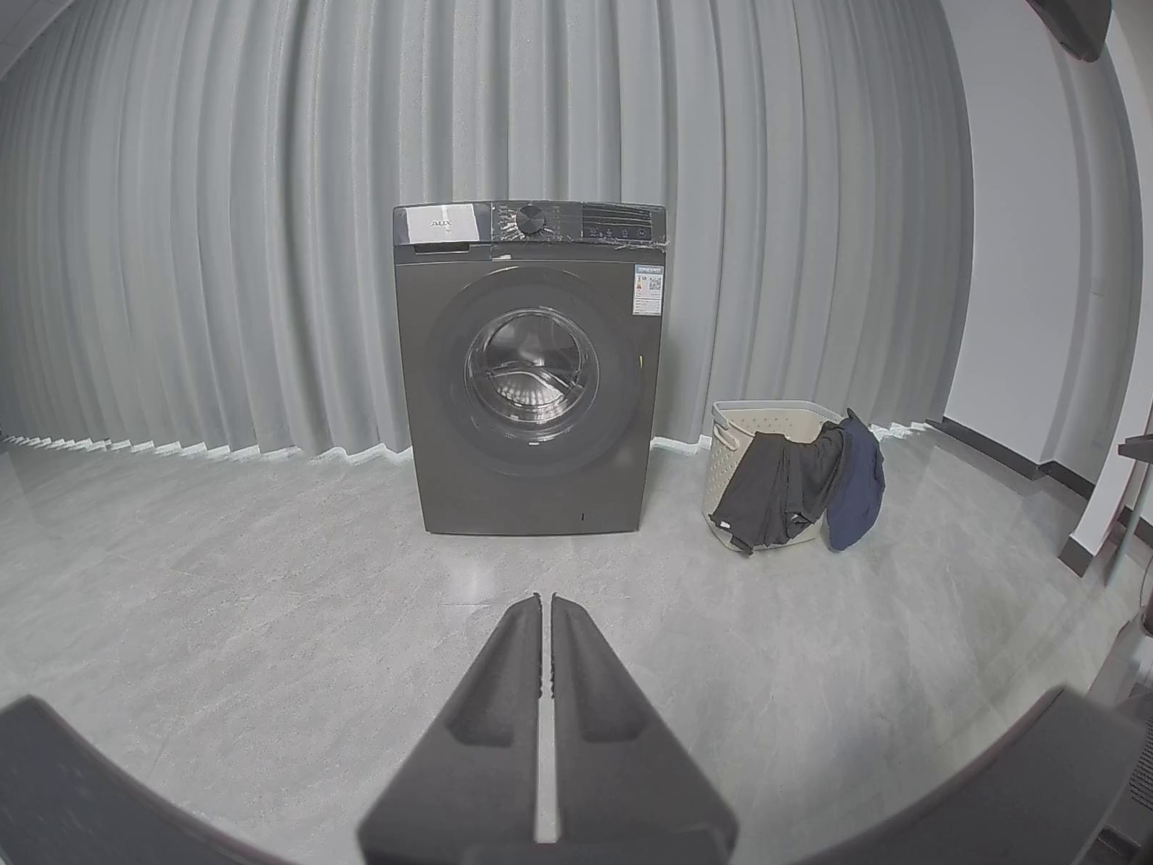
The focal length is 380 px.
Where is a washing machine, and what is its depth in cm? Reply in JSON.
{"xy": [531, 305], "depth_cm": 79.9}
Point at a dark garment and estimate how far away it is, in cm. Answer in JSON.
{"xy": [776, 494], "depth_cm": 77.7}
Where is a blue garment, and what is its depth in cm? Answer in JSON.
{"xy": [853, 509], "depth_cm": 78.1}
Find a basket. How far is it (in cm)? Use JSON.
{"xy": [757, 421], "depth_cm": 106.7}
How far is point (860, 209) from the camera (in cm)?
123.0
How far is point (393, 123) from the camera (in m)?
1.11
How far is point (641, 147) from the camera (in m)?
1.17
